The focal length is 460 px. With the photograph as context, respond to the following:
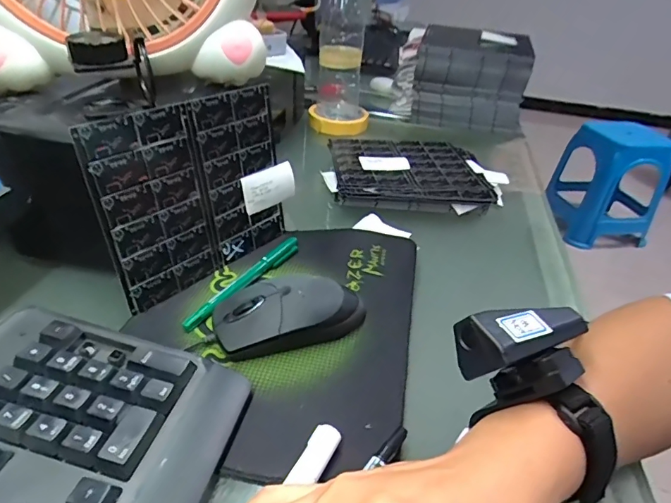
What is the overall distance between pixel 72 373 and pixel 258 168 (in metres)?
0.218

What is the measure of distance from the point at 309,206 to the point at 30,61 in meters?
0.439

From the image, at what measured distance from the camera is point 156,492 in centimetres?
22.7

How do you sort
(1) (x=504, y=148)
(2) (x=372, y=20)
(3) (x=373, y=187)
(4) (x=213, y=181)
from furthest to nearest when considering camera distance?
(2) (x=372, y=20) > (1) (x=504, y=148) > (3) (x=373, y=187) > (4) (x=213, y=181)

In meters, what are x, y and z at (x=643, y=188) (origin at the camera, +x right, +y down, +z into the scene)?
(1.589, -0.326, 2.356)

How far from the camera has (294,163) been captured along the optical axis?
2.373 ft

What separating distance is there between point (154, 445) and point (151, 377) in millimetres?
40

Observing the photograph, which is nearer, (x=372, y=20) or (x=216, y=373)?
(x=216, y=373)

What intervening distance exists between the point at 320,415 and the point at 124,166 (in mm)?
210

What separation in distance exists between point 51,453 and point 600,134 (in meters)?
2.336

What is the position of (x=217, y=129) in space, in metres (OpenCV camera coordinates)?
(-0.093, -0.096, 0.358)

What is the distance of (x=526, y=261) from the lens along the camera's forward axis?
1.636 feet

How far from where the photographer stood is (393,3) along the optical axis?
1.718 meters

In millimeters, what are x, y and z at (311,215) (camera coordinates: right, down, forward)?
(-38, -58, 744)

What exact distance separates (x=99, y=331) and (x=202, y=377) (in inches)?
2.95

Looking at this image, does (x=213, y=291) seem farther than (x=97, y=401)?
Yes

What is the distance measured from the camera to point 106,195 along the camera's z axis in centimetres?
30.4

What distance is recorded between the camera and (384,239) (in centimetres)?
42.9

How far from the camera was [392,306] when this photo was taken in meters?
0.371

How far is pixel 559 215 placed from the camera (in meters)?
2.236

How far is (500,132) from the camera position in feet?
2.455

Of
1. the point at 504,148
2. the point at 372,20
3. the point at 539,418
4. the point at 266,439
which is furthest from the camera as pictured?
the point at 372,20

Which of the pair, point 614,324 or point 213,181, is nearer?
point 614,324
